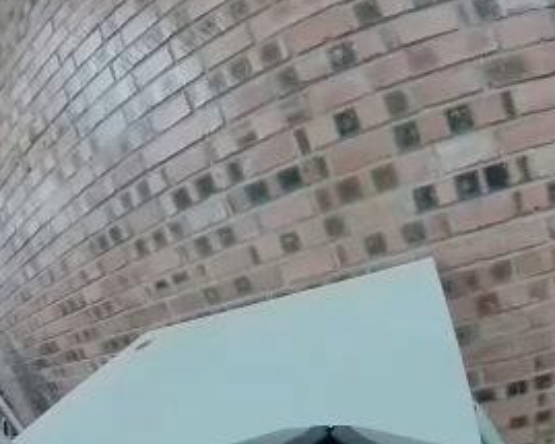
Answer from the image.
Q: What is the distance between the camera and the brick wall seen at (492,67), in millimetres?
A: around 449 millimetres
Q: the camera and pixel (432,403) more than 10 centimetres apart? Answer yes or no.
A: yes
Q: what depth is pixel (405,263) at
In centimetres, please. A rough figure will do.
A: around 57 centimetres
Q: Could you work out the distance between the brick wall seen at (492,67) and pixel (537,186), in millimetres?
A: around 230 millimetres
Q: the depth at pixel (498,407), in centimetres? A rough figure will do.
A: around 53 centimetres
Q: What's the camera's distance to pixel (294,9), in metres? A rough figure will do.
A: around 0.56 metres
